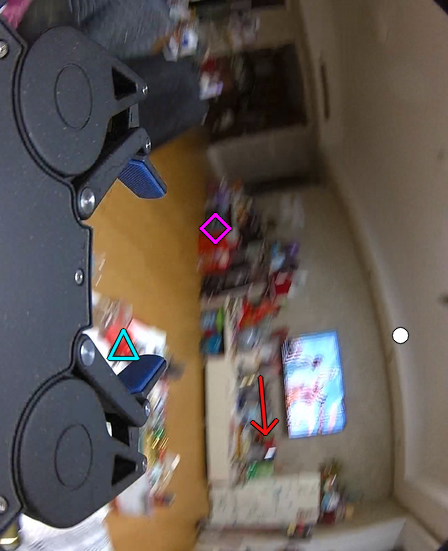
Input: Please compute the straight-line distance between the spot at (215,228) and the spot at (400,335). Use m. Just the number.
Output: 2.8
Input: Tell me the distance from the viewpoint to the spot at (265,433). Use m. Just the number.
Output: 2.6
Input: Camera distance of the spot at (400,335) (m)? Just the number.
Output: 2.4
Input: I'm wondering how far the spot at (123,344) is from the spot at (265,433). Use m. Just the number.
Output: 2.6
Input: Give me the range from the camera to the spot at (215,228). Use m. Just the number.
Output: 3.5
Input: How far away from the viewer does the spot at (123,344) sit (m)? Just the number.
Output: 0.8
